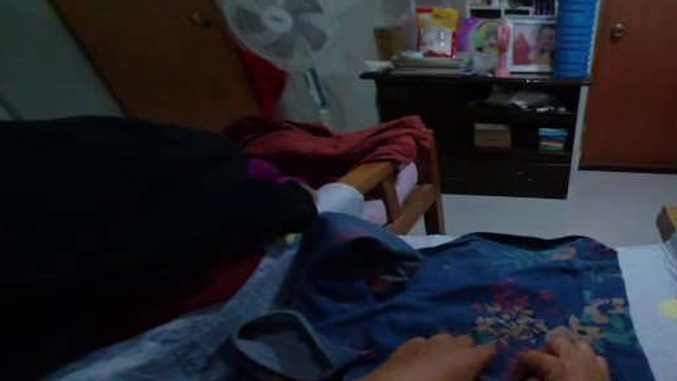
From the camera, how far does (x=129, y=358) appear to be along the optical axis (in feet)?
1.247

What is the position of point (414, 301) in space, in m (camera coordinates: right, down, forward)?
(0.082, 0.183, 0.496)

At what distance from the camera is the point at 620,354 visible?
1.045 ft

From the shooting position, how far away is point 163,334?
0.402 m

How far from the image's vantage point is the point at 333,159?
2.670 ft

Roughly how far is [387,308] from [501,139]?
60.63 inches

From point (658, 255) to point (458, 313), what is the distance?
0.348 m

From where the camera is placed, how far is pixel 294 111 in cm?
258.4

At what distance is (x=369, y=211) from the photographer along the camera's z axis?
2.626 feet

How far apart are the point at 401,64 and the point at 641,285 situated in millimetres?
1529

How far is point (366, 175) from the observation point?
78.8 cm

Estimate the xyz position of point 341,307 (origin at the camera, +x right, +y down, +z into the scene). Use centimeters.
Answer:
(-0.2, 18.2, 49.4)

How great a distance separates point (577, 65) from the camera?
4.661 feet

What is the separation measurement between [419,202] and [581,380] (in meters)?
0.759

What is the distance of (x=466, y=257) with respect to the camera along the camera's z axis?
0.566 m

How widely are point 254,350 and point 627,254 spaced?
1.726ft

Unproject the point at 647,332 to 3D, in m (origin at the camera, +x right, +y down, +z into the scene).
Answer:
(0.331, 0.214, 0.347)
